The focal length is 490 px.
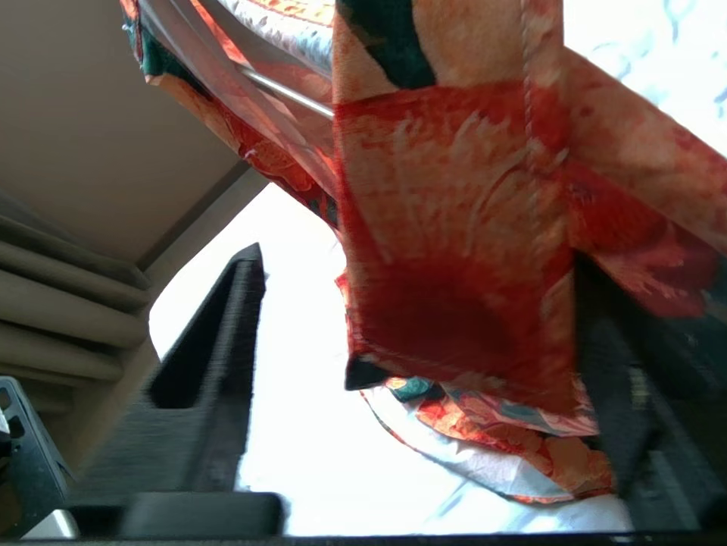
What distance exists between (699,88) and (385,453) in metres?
0.668

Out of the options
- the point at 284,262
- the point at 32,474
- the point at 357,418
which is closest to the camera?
the point at 32,474

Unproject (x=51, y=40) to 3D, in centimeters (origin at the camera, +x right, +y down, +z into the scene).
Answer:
(-73.1, -54.5, 114.8)

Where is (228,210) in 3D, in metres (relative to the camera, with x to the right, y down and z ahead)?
(-0.491, -0.226, 1.779)

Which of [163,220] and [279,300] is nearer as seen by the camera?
[279,300]

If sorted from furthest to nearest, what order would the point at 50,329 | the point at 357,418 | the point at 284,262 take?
1. the point at 50,329
2. the point at 284,262
3. the point at 357,418

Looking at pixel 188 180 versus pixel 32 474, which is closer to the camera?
pixel 32 474

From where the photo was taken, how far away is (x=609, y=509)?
1.751 feet

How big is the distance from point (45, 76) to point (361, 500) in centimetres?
121.4

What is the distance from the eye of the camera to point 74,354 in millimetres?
1508

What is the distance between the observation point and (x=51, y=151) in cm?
127.9

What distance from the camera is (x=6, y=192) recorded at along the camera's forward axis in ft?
4.066

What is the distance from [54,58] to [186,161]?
1.613 feet

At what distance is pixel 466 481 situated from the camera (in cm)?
60.0

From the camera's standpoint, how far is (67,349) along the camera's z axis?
4.889 ft

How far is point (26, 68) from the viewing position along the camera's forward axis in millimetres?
1143

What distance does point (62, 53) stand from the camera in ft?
3.867

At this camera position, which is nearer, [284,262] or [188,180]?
[284,262]

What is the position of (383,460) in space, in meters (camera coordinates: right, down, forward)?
(0.026, 0.248, 0.643)

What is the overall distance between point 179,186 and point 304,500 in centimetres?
126.9

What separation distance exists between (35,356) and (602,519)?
1490mm

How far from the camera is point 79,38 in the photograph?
1188 mm

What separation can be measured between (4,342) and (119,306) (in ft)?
1.160
